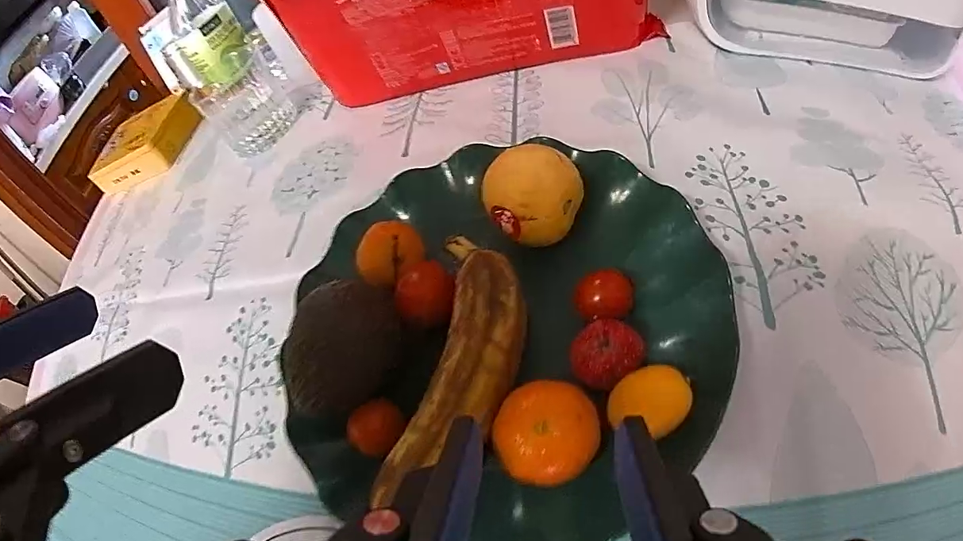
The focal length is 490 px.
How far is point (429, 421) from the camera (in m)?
0.200
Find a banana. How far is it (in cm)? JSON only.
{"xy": [472, 378], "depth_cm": 20.4}
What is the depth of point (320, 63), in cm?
33.1
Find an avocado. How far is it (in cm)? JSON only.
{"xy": [340, 350], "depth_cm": 21.0}
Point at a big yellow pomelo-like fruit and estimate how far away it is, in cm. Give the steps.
Location: (529, 192)
Endpoints: (498, 156), (570, 229)
Apparent span = sqrt((570 - 498)**2 + (229 - 156)**2) = 103 px
Real span ~ 5.4 cm
Distance from the camera = focal length * real span / apparent span = 490 * 5.4 / 103 = 25.7 cm
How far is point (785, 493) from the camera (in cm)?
19.5
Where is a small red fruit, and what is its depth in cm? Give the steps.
Location: (609, 350)
Endpoints: (575, 375), (633, 329)
Apparent span = sqrt((633 - 575)**2 + (375 - 329)**2) = 74 px
Real span ~ 3.4 cm
Distance from the camera = focal length * real span / apparent span = 490 * 3.4 / 74 = 22.5 cm
